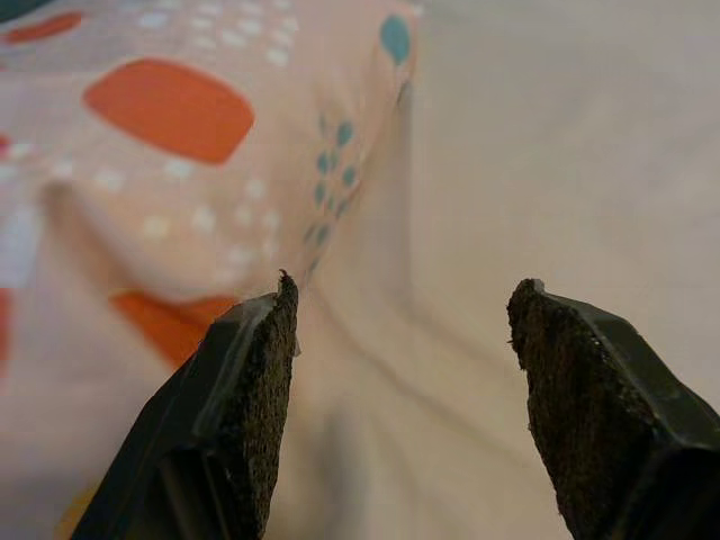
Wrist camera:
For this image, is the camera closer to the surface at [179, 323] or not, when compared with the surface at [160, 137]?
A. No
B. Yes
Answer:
B
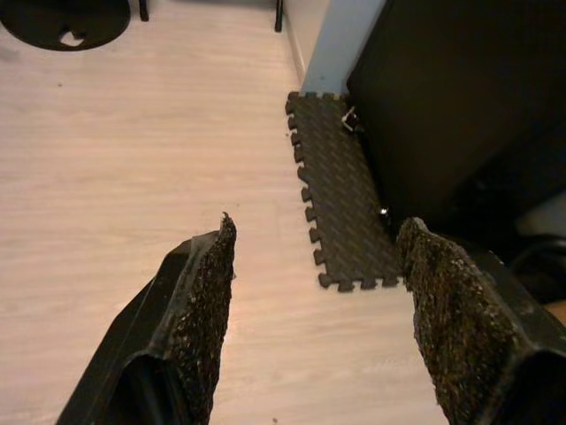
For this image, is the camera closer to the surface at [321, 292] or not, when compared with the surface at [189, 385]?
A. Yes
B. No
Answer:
B
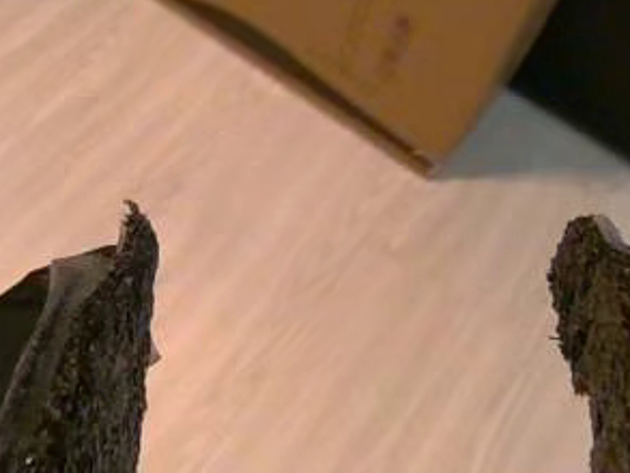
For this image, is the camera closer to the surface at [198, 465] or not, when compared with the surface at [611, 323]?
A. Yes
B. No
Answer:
B
